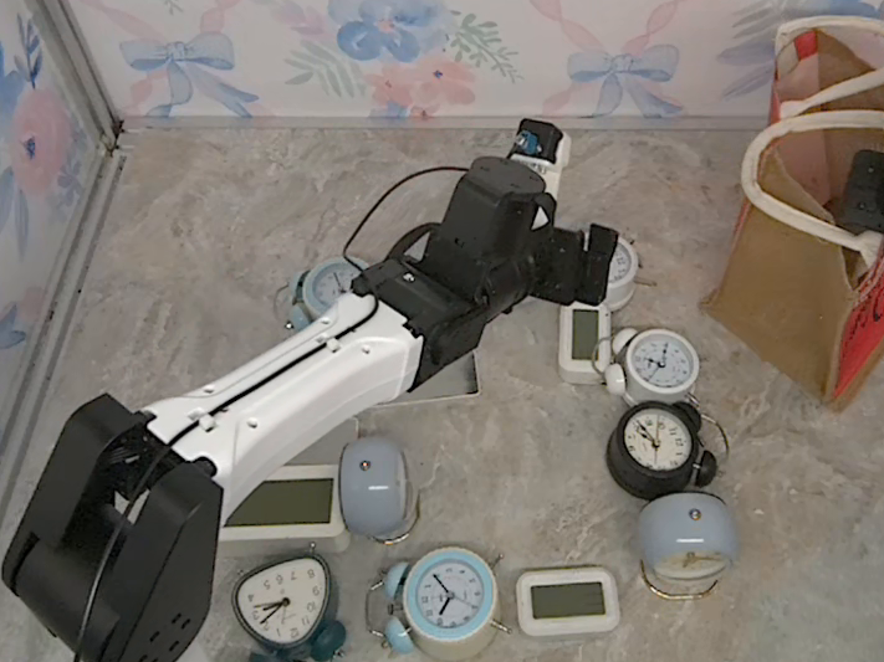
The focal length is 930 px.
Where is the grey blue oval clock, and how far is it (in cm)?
(373, 480), 83.1 cm
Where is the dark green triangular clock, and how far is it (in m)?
(284, 601), 0.809 m
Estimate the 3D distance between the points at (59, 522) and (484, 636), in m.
0.439
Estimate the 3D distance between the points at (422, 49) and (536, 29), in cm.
14.9
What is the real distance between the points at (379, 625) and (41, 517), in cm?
41.2
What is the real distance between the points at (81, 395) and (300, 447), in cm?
55.5
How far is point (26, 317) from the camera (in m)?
1.084
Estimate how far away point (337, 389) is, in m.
0.549
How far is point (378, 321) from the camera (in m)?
0.597
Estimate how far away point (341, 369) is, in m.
0.555
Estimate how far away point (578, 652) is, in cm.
82.4
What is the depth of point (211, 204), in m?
1.157
